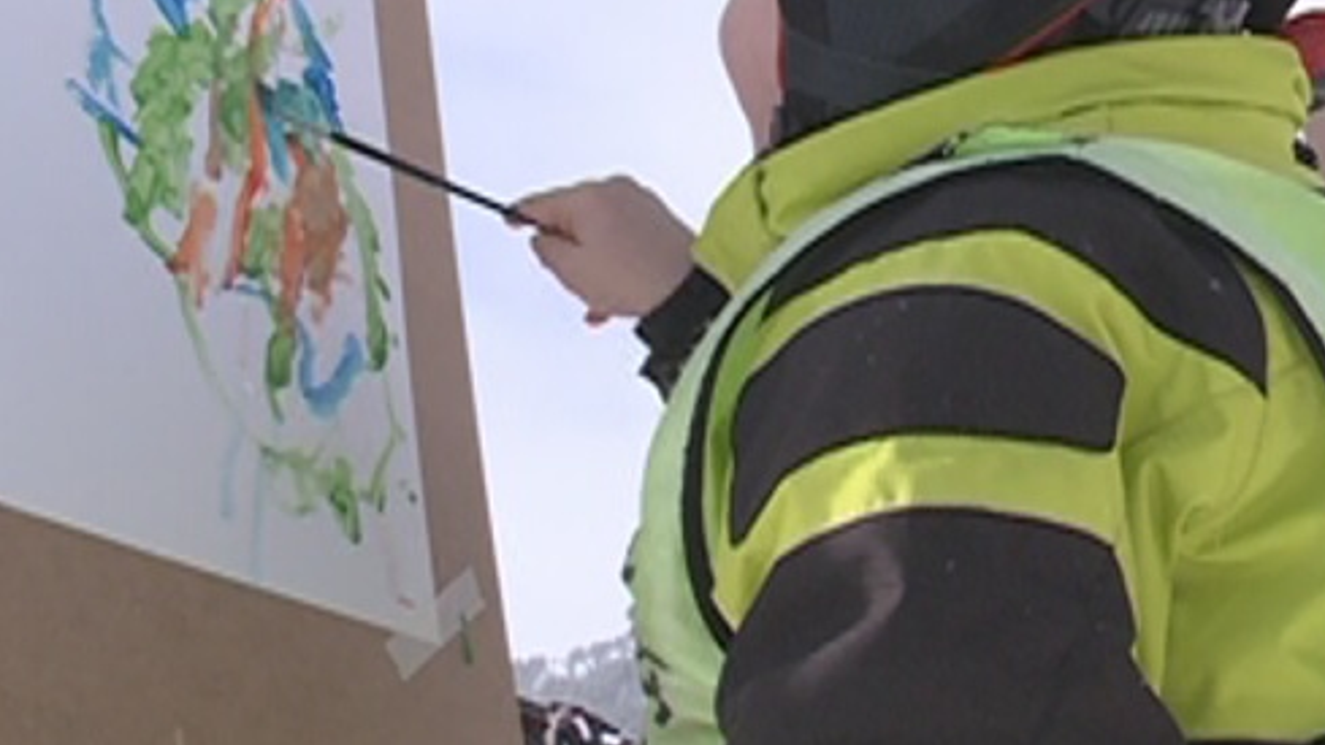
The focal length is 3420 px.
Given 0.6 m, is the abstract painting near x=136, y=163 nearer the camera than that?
nope
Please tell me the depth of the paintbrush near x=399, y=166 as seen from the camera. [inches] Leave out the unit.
55.1
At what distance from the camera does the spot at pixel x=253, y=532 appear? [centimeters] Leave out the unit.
141.9
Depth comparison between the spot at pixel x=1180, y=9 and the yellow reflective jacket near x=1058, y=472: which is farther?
spot at pixel x=1180, y=9
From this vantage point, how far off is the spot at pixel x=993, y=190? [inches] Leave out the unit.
42.7
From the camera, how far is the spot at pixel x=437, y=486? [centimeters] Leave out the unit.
156.1
